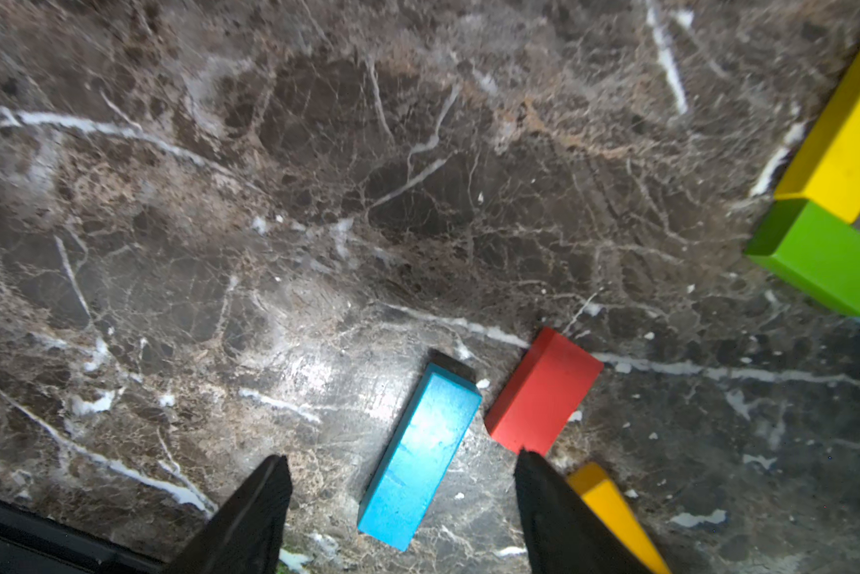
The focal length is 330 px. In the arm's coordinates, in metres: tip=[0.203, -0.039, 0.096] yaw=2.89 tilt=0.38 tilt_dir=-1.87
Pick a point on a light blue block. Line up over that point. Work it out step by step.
Light blue block: pixel (443, 405)
Going straight down, the gripper lands at: (394, 363)
Gap right in the image ~ 0.024 m
Gap up in the image ~ -0.017 m
Image right, in the arm's axes = (cos(yaw), sin(yaw)) = (cos(2.89), sin(2.89)) = (-0.969, 0.249)
Image up, in the arm's axes = (-sin(yaw), cos(yaw)) = (-0.249, -0.969)
Move = gap right * image right + gap up * image up = 0.024 * (-0.969, 0.249) + (-0.017) * (-0.249, -0.969) = (-0.019, 0.022) m
Goal = tip + move = (0.203, -0.039) + (-0.019, 0.022) = (0.184, -0.017) m
Length of the move = sqrt((-0.019)**2 + 0.022**2) = 0.029 m
Lined up already (within 0.02 m)? 0.029 >= 0.02, so no
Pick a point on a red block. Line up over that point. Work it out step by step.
Red block: pixel (545, 391)
Going straight down, the gripper lands at: (394, 363)
Gap right in the image ~ 0.076 m
Gap up in the image ~ -0.009 m
Image right, in the arm's axes = (cos(yaw), sin(yaw)) = (cos(2.89), sin(2.89)) = (-0.969, 0.249)
Image up, in the arm's axes = (-sin(yaw), cos(yaw)) = (-0.249, -0.969)
Move = gap right * image right + gap up * image up = 0.076 * (-0.969, 0.249) + (-0.009) * (-0.249, -0.969) = (-0.071, 0.028) m
Goal = tip + move = (0.203, -0.039) + (-0.071, 0.028) = (0.132, -0.011) m
Length of the move = sqrt((-0.071)**2 + 0.028**2) = 0.076 m
Lined up already (within 0.02 m)? 0.076 >= 0.02, so no
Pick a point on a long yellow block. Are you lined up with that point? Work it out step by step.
Long yellow block: pixel (591, 481)
Going straight down, the gripper lands at: (394, 363)
Gap right in the image ~ 0.106 m
Gap up in the image ~ -0.060 m
Image right, in the arm's axes = (cos(yaw), sin(yaw)) = (cos(2.89), sin(2.89)) = (-0.969, 0.249)
Image up, in the arm's axes = (-sin(yaw), cos(yaw)) = (-0.249, -0.969)
Move = gap right * image right + gap up * image up = 0.106 * (-0.969, 0.249) + (-0.060) * (-0.249, -0.969) = (-0.088, 0.085) m
Goal = tip + move = (0.203, -0.039) + (-0.088, 0.085) = (0.115, 0.046) m
Length of the move = sqrt((-0.088)**2 + 0.085**2) = 0.122 m
Lined up (within 0.02 m)? 0.122 >= 0.02, so no
